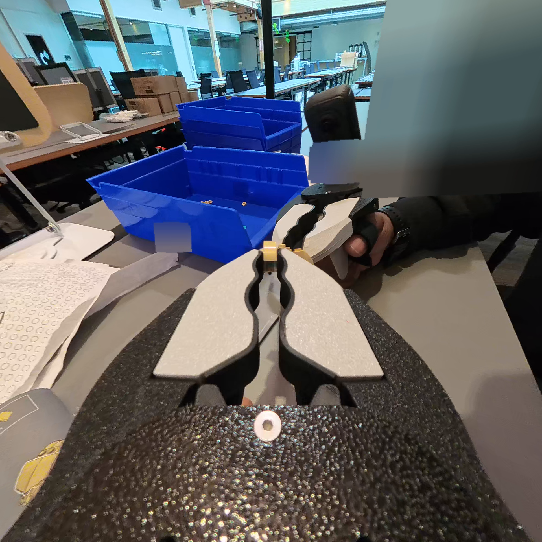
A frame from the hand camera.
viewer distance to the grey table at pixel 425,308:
10.4 in.
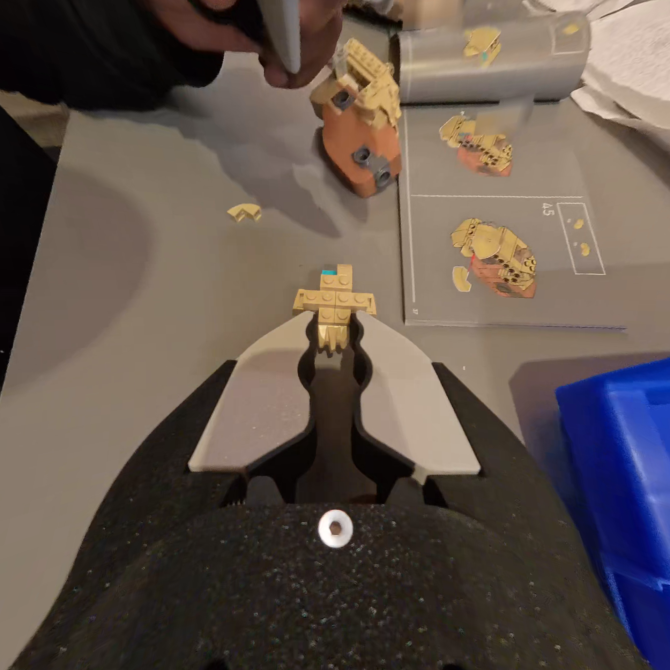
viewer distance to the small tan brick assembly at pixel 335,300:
5.4 in.
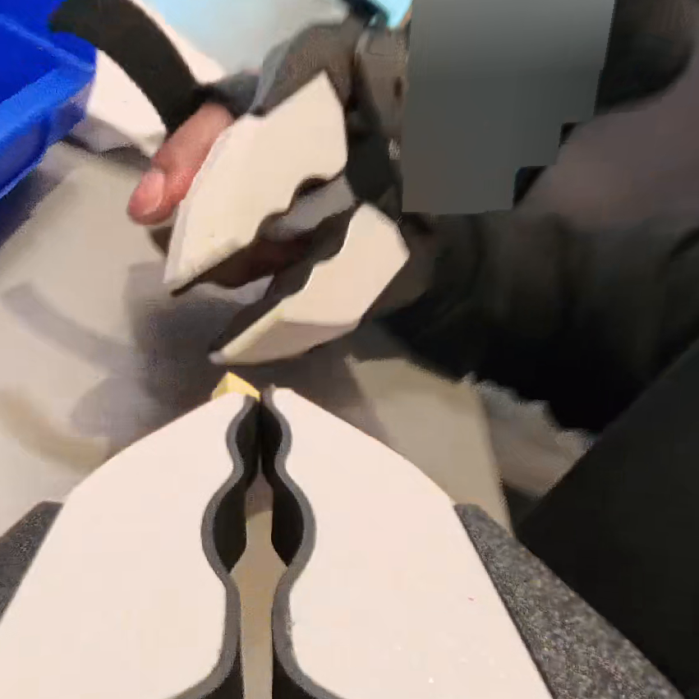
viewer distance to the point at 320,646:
2.7 in.
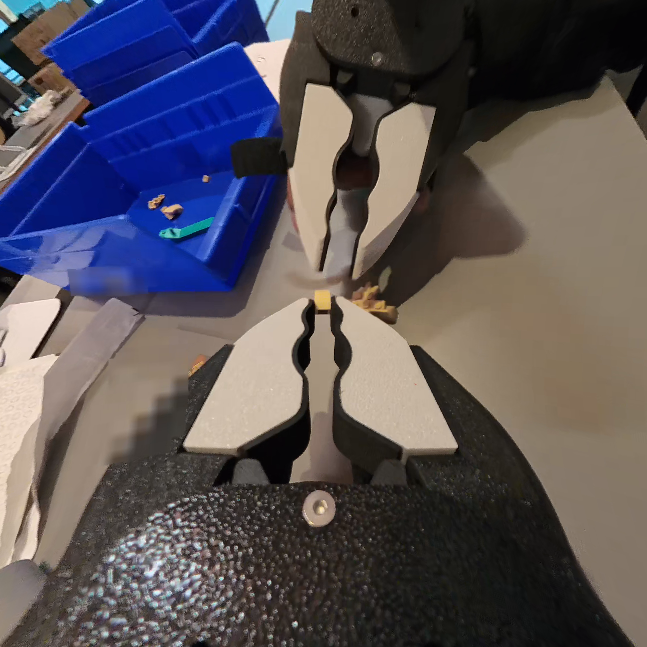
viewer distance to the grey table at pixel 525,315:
6.2 in.
